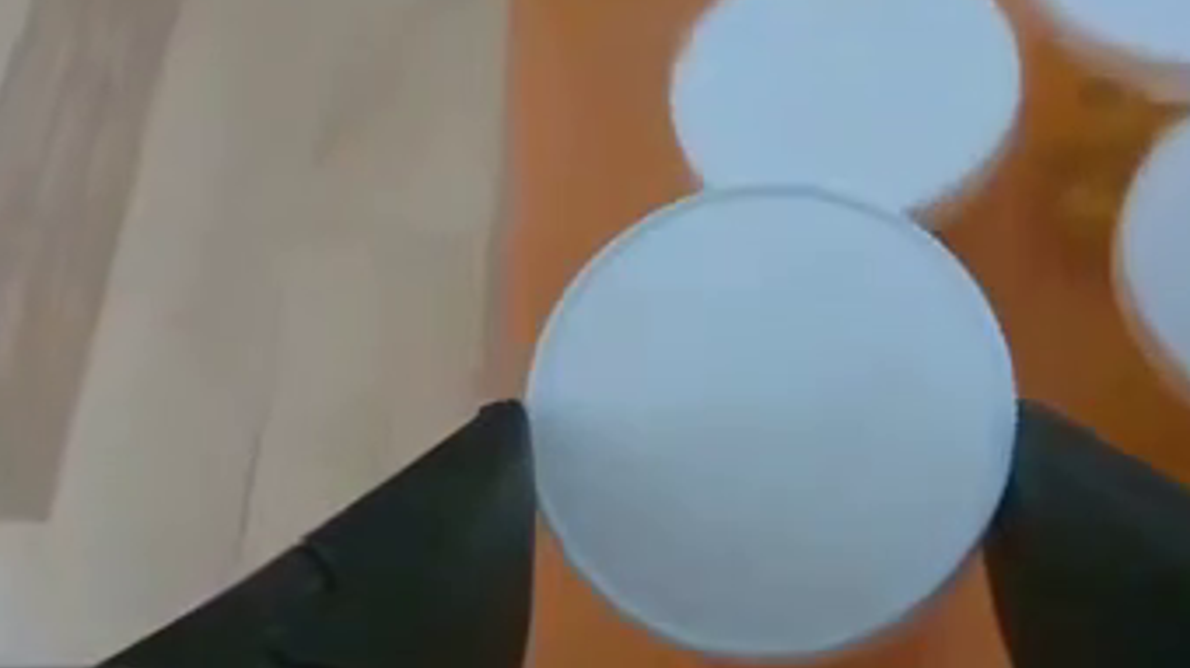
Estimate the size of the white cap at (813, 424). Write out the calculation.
True size ≈ 4.2 cm
Edge pixels: (533, 424), (1013, 424)
Size in pixels = 1013 − 533 = 480 px
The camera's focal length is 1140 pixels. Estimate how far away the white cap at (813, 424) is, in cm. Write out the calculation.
Distance from the camera = focal length × true size ÷ size in pixels = 1140 × 4.2 ÷ 480 = 10.0 cm
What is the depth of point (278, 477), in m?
0.218
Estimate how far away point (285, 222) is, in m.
0.245
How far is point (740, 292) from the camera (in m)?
0.105
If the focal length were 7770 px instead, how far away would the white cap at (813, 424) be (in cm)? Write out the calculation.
Distance from the camera = focal length × true size ÷ size in pixels = 7770 × 4.2 ÷ 480 = 68.0 cm
